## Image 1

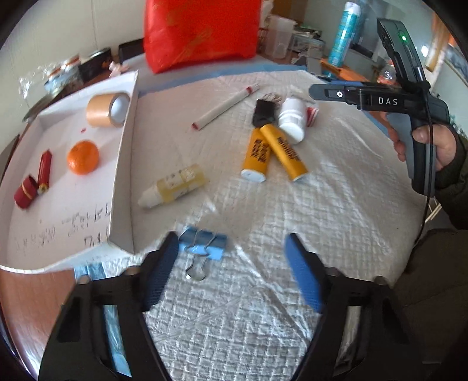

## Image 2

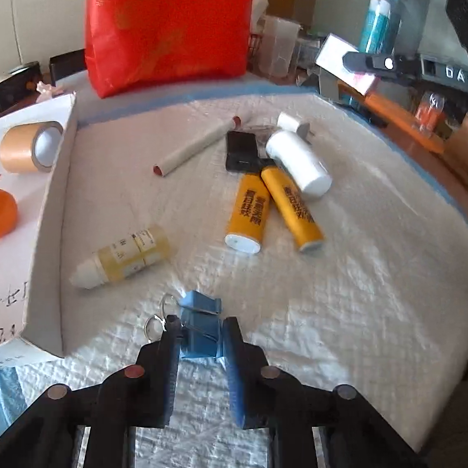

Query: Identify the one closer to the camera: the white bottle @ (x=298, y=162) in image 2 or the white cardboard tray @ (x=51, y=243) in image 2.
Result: the white cardboard tray
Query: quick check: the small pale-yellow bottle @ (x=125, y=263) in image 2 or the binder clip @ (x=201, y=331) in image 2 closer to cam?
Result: the binder clip
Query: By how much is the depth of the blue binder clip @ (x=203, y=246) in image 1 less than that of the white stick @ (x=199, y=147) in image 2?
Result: 101 millimetres
